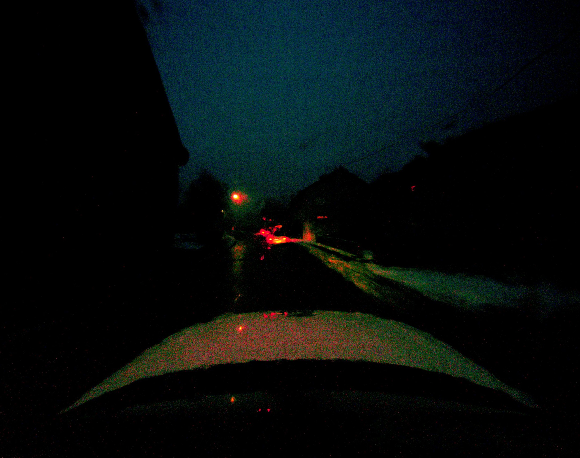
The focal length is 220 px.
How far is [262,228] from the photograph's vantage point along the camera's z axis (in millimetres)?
32212

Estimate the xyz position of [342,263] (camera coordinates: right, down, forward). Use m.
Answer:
(1.92, 1.41, 8.57)

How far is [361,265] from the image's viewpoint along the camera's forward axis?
27.6 ft

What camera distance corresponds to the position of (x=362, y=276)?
6.47 metres

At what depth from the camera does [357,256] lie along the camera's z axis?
419 inches

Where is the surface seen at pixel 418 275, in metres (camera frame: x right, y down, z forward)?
(3.93, 1.48, 6.83)

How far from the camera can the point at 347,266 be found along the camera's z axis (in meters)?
8.21

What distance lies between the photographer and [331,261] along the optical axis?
9.43 m

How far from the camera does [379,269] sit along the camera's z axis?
7344 mm

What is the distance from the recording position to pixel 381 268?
7.61 m

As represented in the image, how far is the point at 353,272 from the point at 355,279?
2.37 ft

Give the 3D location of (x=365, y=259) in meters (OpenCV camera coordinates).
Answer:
(3.43, 1.49, 10.40)

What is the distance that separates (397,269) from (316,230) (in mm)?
15651

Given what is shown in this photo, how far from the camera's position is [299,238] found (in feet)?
94.2
